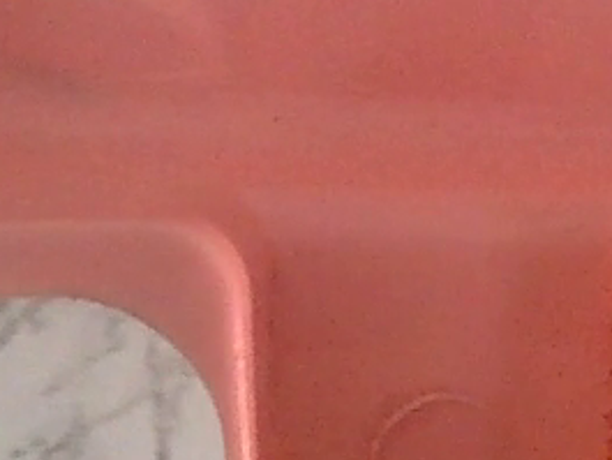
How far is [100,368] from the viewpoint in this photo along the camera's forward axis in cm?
16.4

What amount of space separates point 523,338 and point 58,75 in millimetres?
50

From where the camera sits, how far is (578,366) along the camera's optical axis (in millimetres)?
51

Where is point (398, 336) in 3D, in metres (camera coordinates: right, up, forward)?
(0.005, -0.006, 0.052)

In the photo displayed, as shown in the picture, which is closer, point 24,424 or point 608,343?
point 608,343

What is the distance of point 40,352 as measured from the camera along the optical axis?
164mm

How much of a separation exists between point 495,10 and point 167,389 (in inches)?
4.15

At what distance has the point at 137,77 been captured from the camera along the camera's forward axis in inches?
3.23

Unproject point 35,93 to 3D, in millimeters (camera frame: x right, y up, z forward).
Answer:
(-23, 12, 82)

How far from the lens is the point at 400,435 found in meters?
0.053

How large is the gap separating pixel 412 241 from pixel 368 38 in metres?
0.032

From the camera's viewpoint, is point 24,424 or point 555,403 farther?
point 24,424

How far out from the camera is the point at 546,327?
0.051 meters

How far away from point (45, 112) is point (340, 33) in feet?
0.084

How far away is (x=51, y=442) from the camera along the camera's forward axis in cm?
17.0

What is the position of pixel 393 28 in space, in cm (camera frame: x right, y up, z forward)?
(0.8, 1.7, 7.9)

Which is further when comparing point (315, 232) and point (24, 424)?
point (24, 424)

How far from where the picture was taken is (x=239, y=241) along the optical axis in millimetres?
52

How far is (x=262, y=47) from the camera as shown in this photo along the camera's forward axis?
3.20 inches
